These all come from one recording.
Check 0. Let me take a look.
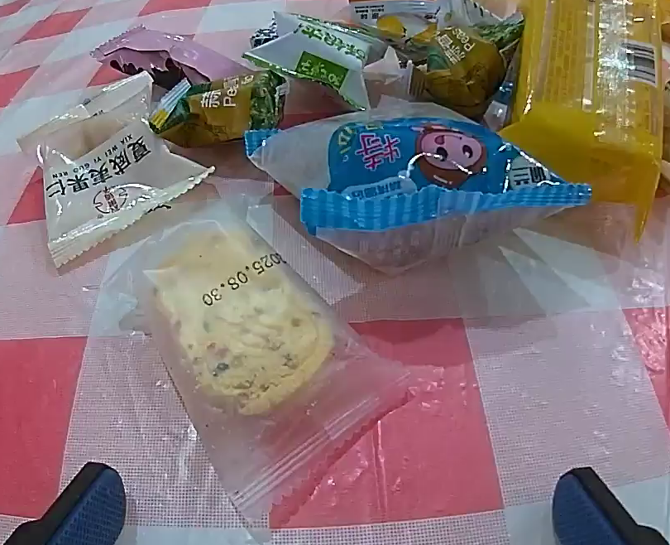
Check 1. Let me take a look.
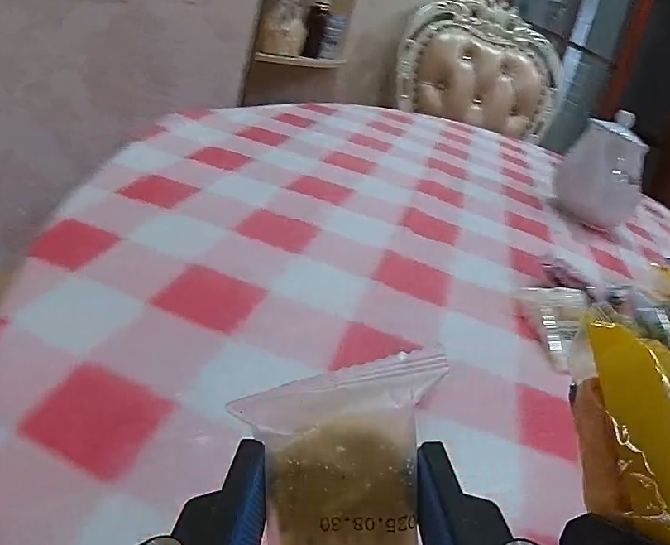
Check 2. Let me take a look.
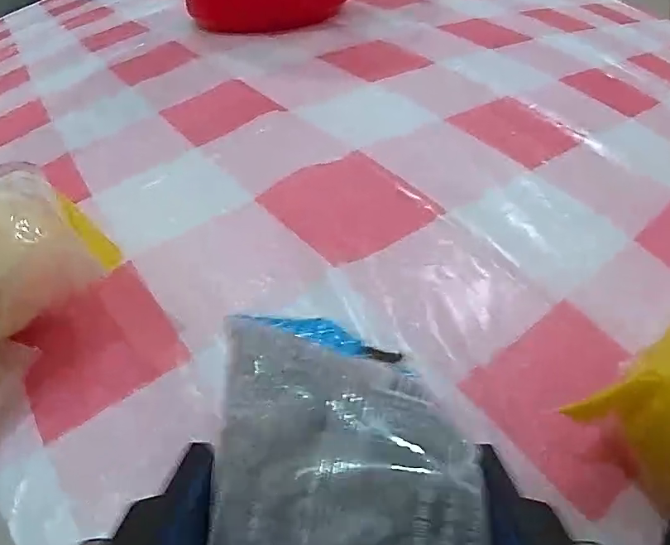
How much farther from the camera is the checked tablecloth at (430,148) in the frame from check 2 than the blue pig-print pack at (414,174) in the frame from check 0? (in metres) 0.10
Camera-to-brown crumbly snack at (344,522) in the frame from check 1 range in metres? 0.10
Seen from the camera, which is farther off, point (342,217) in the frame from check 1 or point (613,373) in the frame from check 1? point (342,217) in the frame from check 1
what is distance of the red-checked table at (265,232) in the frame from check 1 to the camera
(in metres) 0.38
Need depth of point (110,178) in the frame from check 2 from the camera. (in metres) 0.22
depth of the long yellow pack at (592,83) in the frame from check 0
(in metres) 0.15
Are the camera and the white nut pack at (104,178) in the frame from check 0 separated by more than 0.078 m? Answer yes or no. yes
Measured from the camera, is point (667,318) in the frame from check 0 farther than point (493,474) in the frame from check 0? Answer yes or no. yes
